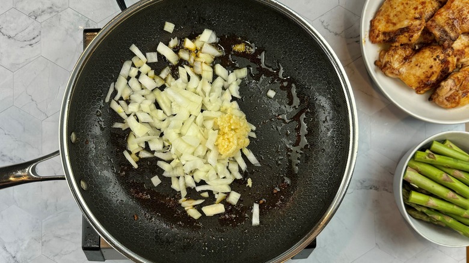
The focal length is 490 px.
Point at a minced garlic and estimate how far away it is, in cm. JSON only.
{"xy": [231, 134], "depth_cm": 48.1}
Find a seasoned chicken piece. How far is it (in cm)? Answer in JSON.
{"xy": [418, 65], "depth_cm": 50.4}
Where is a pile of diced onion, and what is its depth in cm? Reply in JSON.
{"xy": [183, 119], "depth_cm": 49.4}
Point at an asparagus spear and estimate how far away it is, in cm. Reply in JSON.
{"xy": [422, 216], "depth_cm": 52.2}
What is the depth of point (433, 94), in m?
0.517
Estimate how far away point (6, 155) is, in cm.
55.7
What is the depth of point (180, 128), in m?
0.495
